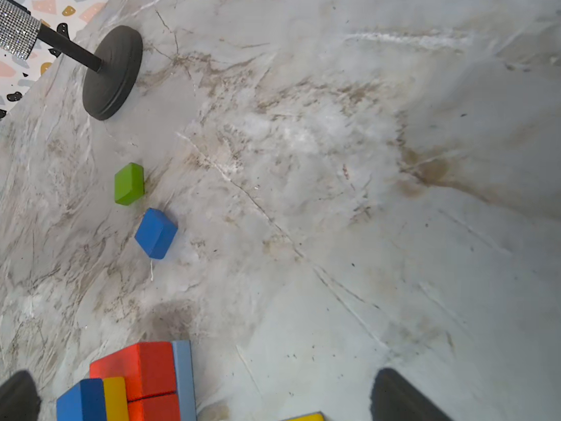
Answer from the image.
What distance separates the yellow tile at [116, 405] from the light blue slab at [187, 393]? Roughly is fine.
about 0.05 m

What distance separates the dark blue cube at [80, 416] from the spot at pixel [545, 170]? Roughly is fine.
about 0.25 m

What distance separates the spot at pixel [88, 296] from the spot at pixel [2, 197]? Roughly is fine.
about 0.41 m

What distance separates the spot at pixel [439, 296] from the spot at pixel [127, 216]? Roughly is fine.
about 0.26 m

What distance separates the spot at pixel [461, 34] from the spot at pixel [374, 299]? Roughly is fine.
about 0.13 m

Estimate the distance from the camera to the spot at pixel [545, 170]. Roughly is fine.
about 0.17 m

